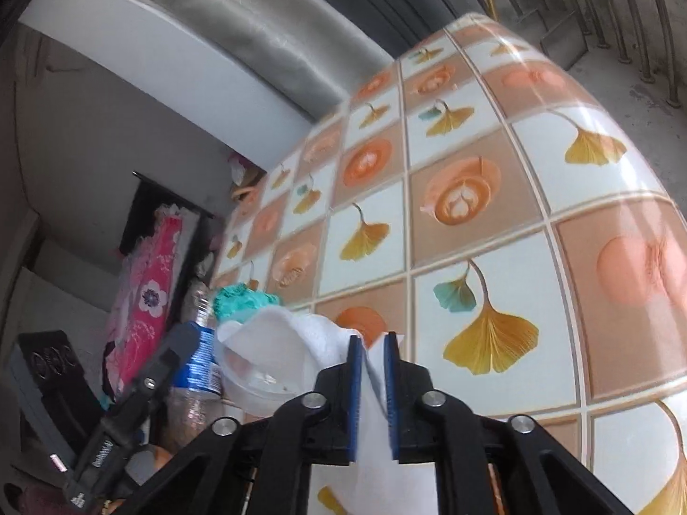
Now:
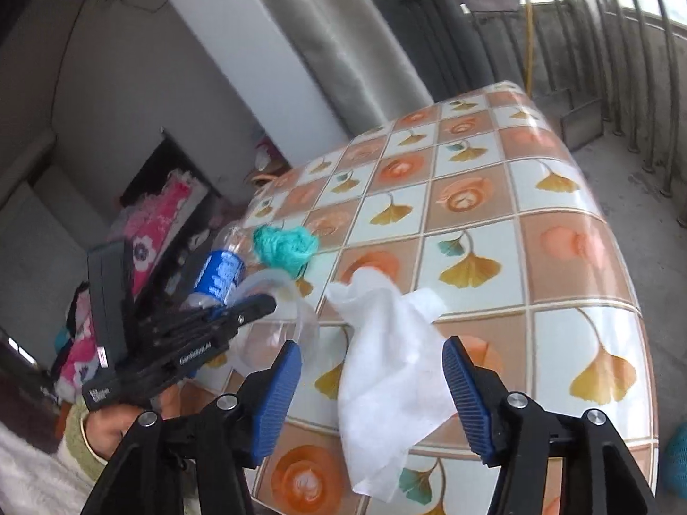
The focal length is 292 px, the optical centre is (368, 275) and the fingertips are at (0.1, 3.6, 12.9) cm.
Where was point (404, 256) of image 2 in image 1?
[391, 315]
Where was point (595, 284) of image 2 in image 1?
[680, 346]
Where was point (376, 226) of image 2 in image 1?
[348, 262]
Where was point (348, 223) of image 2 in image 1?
[315, 261]
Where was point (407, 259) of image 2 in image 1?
[395, 321]
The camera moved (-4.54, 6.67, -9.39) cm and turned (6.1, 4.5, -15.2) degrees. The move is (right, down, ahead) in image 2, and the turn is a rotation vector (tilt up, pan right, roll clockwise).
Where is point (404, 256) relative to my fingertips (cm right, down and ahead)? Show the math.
Same point in image 1: (391, 315)
Lens distortion: small
With the camera's turn undone = (391, 315) rotated by (-6.1, -4.5, 15.2) degrees = (353, 349)
Shift in y = 349 - 256 = 93 px
Pixels from centre = 349 - 275 = 74 px
Depth = (focal length * move down - pixels from centre * move ahead) / shift = (292 * 6.67 - 74 * (-9.39)) / 93 = (1947.64 - (-694.86)) / 93 = 2642.5 / 93 = 28.4 cm
Right of the camera = (x - centre x) * depth / focal length = (404 - 368) * 28.4 / 292 = 3.5 cm
Down from the camera = (y - centre y) * depth / focal length = (256 - 275) * 28.4 / 292 = -1.8 cm
From the fingertips = (right, down, depth) - fingertips = (3.5, -1.8, 28.4) - (0.1, 3.6, 12.9) = (3.4, -5.4, 15.5) cm
Between the fingers? no
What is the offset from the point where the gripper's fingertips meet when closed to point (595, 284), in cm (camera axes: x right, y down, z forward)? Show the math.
Same point in image 1: (680, 346)
Lens distortion: too large to triangulate
Depth by eye ≈ 16.5 cm
Right of the camera ≈ 16.4 cm
Down from the camera ≈ 0.7 cm
From the fingertips = (right, down, depth) - fingertips = (16.4, 0.7, 16.5) - (0.1, 3.6, 12.9) = (16.3, -2.9, 3.6) cm
Between the fingers? no
